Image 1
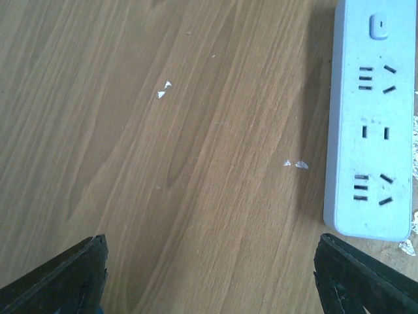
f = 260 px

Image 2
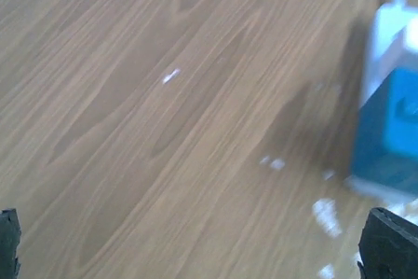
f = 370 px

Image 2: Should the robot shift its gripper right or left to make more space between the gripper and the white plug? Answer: left
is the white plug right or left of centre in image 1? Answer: right
